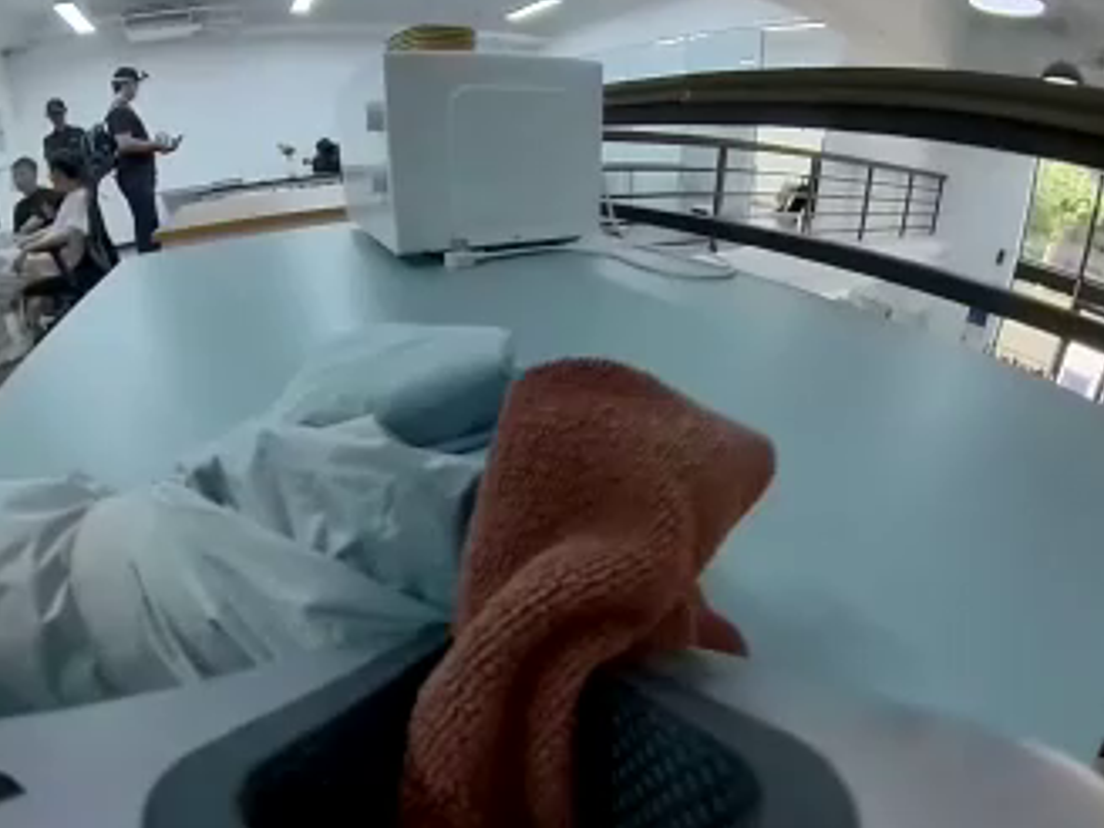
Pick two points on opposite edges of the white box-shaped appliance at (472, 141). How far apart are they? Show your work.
Physical span ≈ 23.1 cm
Opposite edges: (472, 55), (472, 247)
Span in the image = 247 − 55 = 192 px
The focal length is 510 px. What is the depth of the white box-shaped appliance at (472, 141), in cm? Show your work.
Depth = focal length × physical span / span in the image = 510 × 23.1 / 192 = 61.4 cm
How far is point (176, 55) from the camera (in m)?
4.245
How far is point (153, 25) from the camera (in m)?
3.971
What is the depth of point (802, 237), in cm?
62.7
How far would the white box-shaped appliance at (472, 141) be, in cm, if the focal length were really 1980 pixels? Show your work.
Depth = focal length × physical span / span in the image = 1980 × 23.1 / 192 = 238.2 cm
